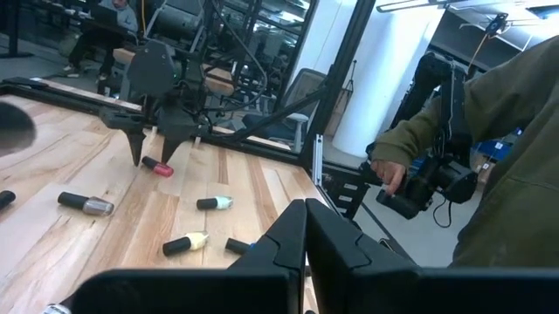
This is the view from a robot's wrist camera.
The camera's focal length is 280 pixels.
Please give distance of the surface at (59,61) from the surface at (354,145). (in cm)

about 393 centimetres

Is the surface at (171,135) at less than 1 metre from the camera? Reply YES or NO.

YES

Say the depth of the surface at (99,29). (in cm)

about 335 centimetres

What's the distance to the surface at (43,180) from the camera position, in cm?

about 40 centimetres

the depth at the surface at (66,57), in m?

about 3.47 metres

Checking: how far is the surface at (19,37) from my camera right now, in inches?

about 135 inches

